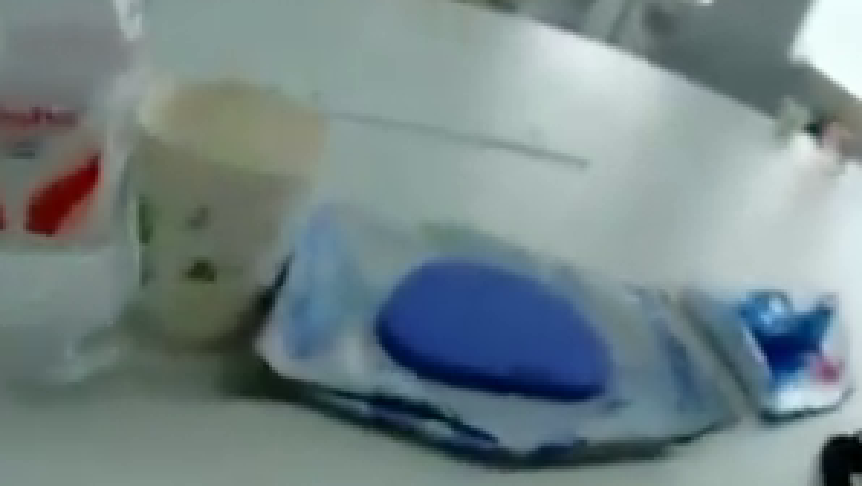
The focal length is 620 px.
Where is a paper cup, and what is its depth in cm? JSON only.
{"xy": [224, 183], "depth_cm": 18.1}
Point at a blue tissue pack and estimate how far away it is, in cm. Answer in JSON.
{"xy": [461, 342], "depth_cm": 25.5}
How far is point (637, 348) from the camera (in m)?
0.287
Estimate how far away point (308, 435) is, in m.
0.214
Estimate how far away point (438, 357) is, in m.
0.244
